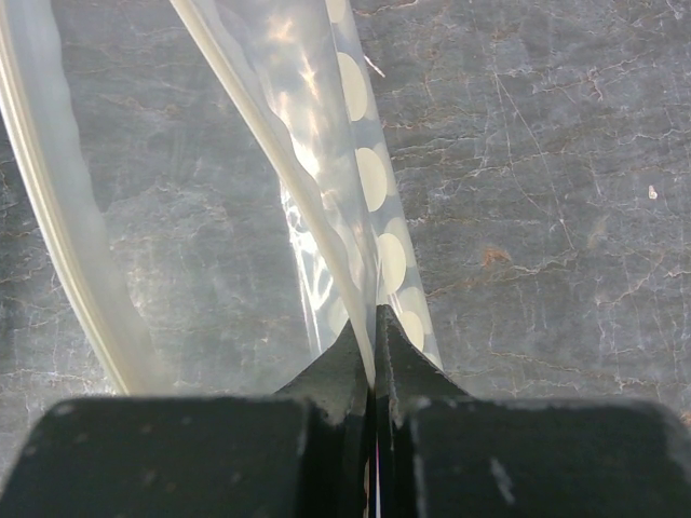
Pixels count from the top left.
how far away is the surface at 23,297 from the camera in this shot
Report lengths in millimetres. 277 mm
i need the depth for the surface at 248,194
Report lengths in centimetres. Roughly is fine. 29 cm
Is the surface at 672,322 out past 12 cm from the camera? yes
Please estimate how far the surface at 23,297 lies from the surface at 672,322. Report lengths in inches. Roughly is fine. 16 in
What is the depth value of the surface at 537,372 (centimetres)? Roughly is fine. 30 cm
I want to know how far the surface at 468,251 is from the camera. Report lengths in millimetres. 296 mm
